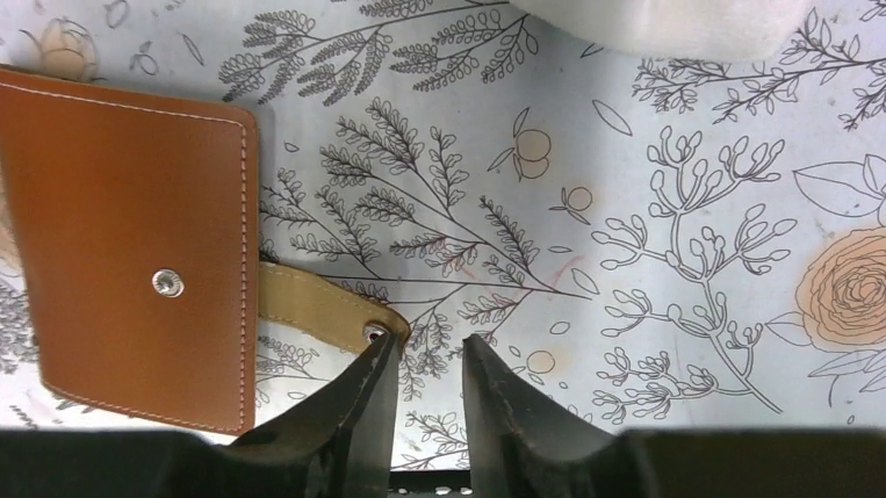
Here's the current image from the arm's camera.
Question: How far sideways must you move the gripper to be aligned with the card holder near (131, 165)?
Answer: Left by 8.4 centimetres

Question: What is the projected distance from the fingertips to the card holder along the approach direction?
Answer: 3.4 centimetres

